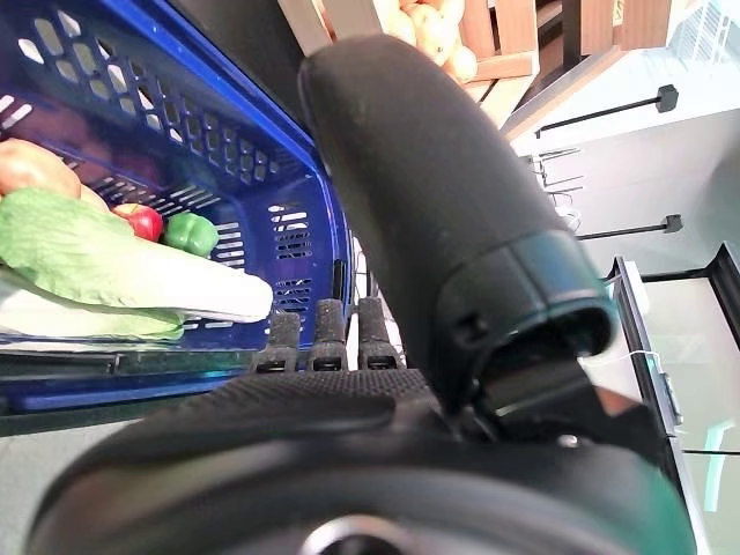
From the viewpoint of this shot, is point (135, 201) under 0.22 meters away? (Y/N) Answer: N
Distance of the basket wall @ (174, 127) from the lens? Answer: Around 0.385 meters
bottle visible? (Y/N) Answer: N
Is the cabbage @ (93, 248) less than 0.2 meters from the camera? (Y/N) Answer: N
